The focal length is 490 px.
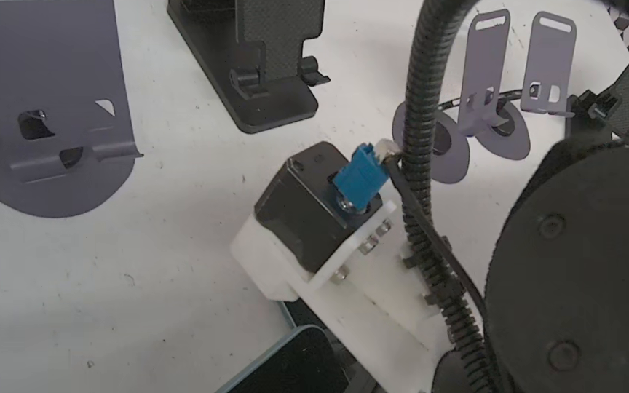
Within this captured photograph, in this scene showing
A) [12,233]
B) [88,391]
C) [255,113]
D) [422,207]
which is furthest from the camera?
[255,113]

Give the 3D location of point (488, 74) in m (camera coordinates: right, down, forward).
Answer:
(0.147, -0.092, 0.396)

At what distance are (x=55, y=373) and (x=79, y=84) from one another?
0.14 meters

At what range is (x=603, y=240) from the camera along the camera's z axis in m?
0.08

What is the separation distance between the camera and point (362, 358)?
0.16m

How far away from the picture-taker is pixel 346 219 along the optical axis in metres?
0.16

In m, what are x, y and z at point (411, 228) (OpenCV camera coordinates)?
(0.033, 0.010, 0.157)

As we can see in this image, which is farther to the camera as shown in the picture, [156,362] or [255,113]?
[255,113]

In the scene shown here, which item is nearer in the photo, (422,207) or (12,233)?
(422,207)

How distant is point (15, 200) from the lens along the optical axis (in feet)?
1.01

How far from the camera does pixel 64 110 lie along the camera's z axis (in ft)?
0.93

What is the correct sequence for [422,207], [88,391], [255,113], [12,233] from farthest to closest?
[255,113] → [12,233] → [88,391] → [422,207]

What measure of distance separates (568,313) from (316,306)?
96mm

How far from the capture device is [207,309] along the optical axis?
31.1cm

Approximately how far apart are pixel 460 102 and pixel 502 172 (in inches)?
4.86

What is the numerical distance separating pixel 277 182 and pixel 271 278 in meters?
0.03

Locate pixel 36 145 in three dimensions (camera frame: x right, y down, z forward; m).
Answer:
(-0.134, -0.020, 0.280)

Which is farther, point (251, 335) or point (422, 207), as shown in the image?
point (251, 335)

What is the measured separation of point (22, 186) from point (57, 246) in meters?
0.04

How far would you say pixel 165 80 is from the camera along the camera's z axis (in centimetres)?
38.8

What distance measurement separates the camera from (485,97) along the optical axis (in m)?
0.41

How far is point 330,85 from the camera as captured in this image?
0.45m

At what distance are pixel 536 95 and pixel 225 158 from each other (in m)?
0.29
